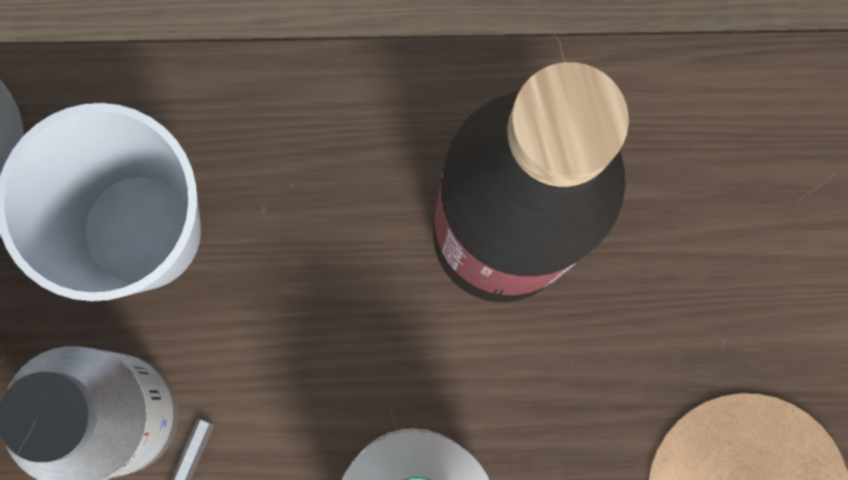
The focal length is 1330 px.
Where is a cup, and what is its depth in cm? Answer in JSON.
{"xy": [99, 203], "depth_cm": 56.8}
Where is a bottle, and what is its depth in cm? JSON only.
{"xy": [532, 183], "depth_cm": 36.8}
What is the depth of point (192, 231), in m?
0.49
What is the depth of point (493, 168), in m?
0.40
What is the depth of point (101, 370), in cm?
47.0
